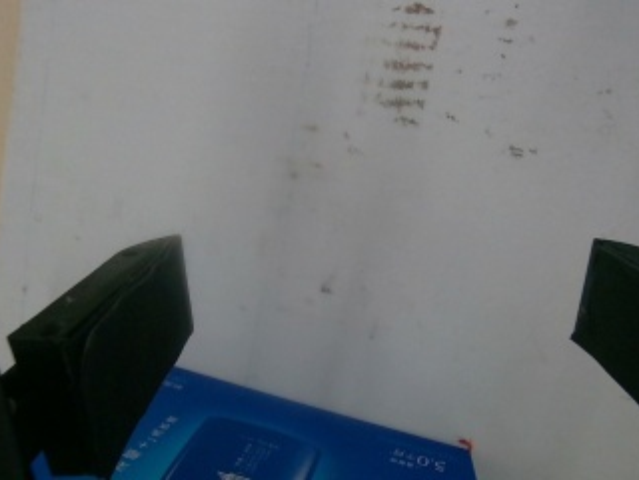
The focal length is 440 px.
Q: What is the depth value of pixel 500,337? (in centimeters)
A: 26.3 cm.
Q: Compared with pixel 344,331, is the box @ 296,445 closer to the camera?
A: Yes.
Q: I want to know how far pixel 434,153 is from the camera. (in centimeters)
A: 26.2 cm.
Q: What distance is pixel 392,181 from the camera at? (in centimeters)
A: 26.8 cm.
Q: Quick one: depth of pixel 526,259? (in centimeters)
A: 25.7 cm.
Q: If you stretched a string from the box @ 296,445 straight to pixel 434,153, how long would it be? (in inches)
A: 7.4 in.
